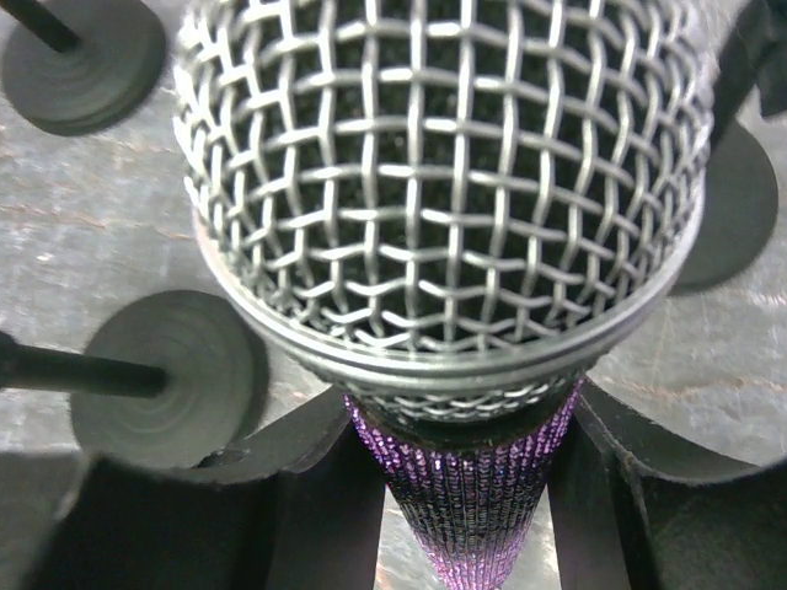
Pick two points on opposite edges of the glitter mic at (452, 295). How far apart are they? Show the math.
Actual size ~ 5.2 cm
Edge pixels: (229, 295), (664, 295)
Size in the image = 664 - 229 = 435 px
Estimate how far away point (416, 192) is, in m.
0.05
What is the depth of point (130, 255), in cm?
32.2
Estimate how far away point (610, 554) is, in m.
0.08
